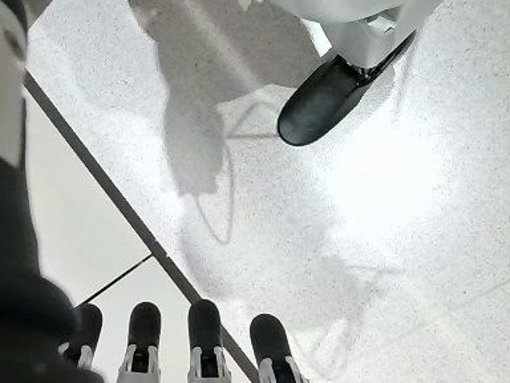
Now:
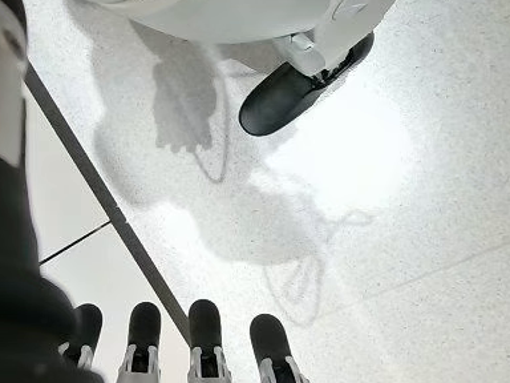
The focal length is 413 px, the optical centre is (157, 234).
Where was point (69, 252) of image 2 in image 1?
[115, 288]
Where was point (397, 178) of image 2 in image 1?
[467, 170]
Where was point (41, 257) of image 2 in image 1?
[88, 295]
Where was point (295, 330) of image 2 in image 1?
[375, 357]
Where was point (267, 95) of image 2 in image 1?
[308, 98]
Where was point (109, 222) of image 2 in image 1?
[151, 256]
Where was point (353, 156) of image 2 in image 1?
[412, 152]
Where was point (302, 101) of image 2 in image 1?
[347, 101]
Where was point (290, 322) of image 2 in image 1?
[367, 348]
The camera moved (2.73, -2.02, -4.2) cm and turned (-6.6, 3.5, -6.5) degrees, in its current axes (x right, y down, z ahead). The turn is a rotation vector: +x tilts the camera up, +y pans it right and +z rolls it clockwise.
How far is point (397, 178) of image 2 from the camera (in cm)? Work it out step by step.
In image 1: (467, 170)
Lens distortion: too large to triangulate
Depth by eye ≈ 54.9 cm
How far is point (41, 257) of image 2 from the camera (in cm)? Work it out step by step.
In image 1: (88, 295)
Lens distortion: small
With the camera's turn undone = (88, 295) rotated by (6.6, -3.5, 6.5) degrees = (59, 238)
Disparity in y = 238 − 257 = -19 px
Pixels from centre = 238 − 234 = 4 px
Depth = (focal length × move down − pixels from centre × move ahead) ÷ disparity = (413 × (-2.02) − 4 × (-4.2)) ÷ (-19) = (-834.26 − (-16.8)) ÷ (-19) = -817.46 ÷ (-19) = 43.0 cm
